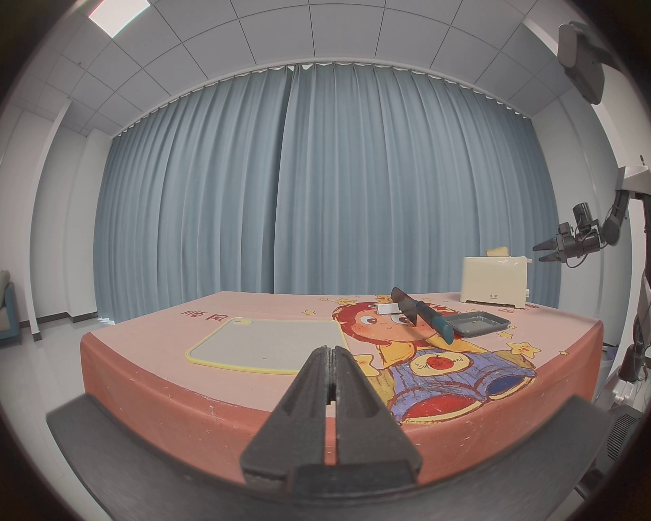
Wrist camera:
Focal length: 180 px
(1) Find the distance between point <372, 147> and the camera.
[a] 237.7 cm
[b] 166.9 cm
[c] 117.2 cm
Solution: c
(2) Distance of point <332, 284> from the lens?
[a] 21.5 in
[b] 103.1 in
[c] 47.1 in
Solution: c
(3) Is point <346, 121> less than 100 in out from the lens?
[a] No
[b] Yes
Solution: b
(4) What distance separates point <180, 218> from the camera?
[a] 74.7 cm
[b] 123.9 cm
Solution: b
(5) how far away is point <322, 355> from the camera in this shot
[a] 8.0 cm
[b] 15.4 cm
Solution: a
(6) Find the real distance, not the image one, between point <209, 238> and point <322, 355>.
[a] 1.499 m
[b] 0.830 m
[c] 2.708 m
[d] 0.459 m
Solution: a
